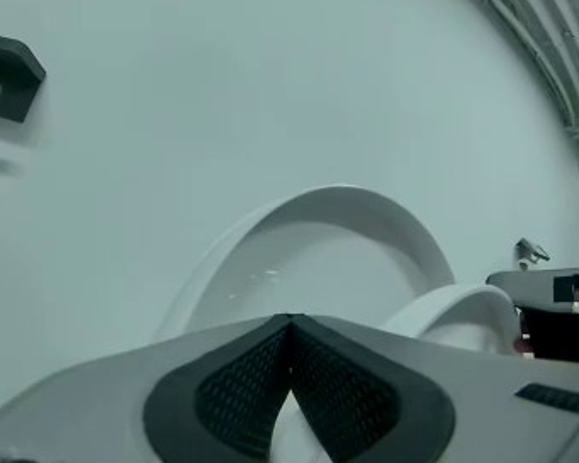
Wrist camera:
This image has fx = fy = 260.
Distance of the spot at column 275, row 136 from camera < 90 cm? yes
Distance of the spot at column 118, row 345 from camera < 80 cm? yes
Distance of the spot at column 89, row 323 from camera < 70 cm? yes
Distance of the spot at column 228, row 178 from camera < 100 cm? yes
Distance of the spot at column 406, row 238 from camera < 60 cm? yes
